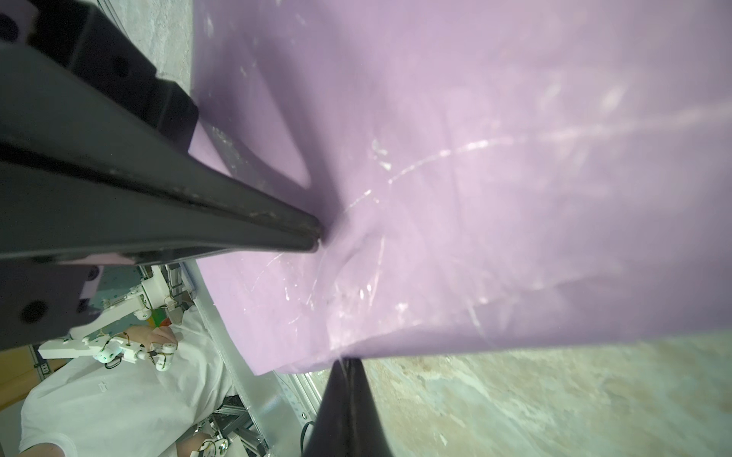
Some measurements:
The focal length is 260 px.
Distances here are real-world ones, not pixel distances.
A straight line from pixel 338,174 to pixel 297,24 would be 33 millimeters long.
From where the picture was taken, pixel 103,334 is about 767 millimeters away.
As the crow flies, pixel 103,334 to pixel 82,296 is 955 millimeters.
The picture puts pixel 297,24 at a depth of 58 millimeters.
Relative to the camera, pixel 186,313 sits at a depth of 1005 millimeters.
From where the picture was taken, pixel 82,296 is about 100 millimeters away.
